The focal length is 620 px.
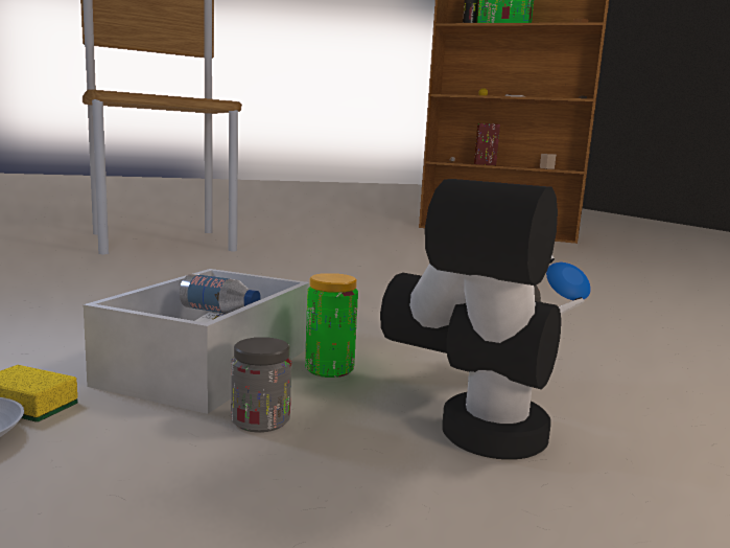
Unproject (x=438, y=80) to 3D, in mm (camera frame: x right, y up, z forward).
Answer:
(326, 861, 2785)

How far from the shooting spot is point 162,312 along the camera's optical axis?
1.006 meters

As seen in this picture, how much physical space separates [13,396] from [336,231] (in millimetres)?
1834

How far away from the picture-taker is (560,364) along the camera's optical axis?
108.3 centimetres

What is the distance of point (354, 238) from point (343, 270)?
0.610m

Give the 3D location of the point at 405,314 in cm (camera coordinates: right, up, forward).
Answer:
(5.7, -5.6, 86.6)

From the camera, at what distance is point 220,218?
277.5cm

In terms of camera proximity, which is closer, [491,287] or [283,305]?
[491,287]

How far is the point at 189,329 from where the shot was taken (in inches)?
31.68

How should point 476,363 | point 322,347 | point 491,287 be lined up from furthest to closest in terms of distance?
1. point 322,347
2. point 476,363
3. point 491,287

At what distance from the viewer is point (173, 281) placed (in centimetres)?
102.5

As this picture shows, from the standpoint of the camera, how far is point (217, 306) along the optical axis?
980 mm

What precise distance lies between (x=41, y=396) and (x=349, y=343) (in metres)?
0.424

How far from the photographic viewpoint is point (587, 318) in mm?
1402

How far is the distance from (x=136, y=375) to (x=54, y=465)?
0.626 ft

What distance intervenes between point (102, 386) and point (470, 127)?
7.551 ft

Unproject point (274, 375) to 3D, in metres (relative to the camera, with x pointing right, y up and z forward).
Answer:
(-0.111, -0.124, 0.759)

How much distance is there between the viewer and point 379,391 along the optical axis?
922mm

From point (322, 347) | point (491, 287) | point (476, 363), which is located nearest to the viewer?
point (491, 287)

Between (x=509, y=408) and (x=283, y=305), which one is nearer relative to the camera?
(x=509, y=408)

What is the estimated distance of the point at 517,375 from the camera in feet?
2.385

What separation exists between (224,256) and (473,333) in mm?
1285
